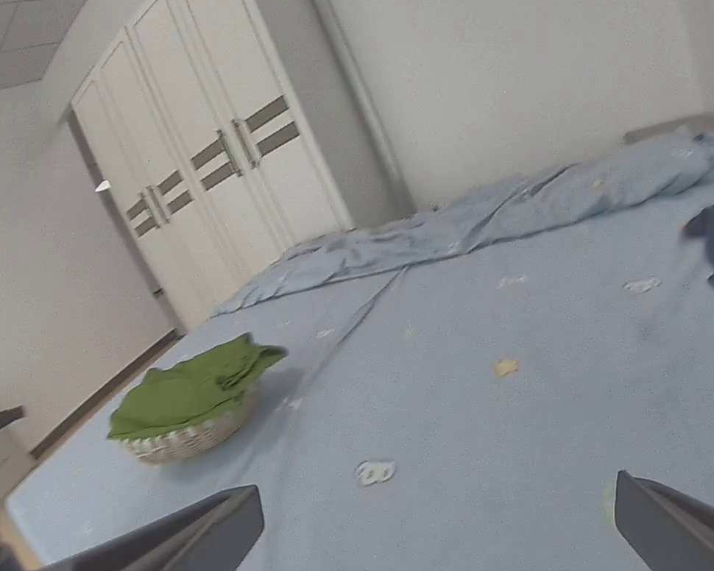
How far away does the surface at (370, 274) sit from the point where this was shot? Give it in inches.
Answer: Approx. 41.0 in.
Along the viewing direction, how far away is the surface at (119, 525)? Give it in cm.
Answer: Approx. 48.1 cm.
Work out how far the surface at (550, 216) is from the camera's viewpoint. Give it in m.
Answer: Approx. 0.777 m.
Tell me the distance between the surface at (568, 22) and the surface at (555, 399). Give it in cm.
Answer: Approx. 176.4 cm.
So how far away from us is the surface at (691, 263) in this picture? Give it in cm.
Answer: Approx. 41.8 cm.
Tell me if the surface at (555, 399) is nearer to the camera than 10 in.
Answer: No.
